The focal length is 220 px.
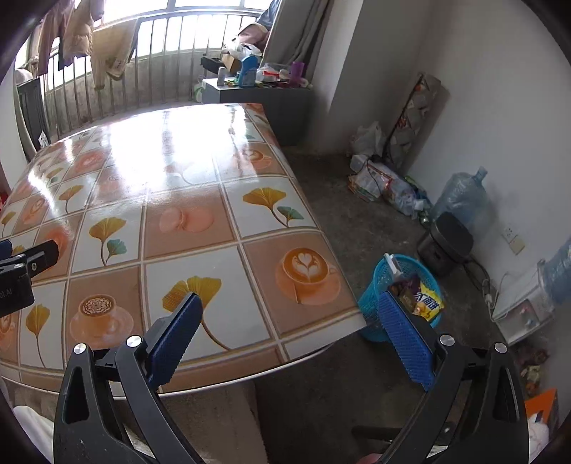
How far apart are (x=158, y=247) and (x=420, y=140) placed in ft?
5.286

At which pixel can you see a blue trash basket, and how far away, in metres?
(378,286), 0.558 metres

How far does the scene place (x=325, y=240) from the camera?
240mm

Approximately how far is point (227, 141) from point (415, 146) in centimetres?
144.7

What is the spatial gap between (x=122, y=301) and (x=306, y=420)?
1.876ft

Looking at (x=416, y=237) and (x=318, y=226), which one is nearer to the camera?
(x=318, y=226)

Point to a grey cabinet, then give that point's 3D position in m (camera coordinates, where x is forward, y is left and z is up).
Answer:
(257,96), at (0.954, 0.187, 0.712)

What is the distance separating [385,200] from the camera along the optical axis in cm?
117.5

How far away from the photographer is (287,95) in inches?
40.89

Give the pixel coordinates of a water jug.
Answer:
[460, 196]

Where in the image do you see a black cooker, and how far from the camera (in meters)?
[446, 243], 0.762 meters

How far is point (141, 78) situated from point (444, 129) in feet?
8.643

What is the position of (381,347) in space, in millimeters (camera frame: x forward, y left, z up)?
(619, -295, -379)

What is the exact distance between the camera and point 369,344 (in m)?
0.621

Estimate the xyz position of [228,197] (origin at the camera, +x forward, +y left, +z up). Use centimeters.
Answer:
(23.9, 7.4, 4.2)

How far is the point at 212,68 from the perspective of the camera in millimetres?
1303

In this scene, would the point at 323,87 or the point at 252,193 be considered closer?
the point at 252,193

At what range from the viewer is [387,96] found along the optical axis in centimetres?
118.5

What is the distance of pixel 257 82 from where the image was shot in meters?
0.920

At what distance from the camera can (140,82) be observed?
1355 mm

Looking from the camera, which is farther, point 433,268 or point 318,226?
point 433,268
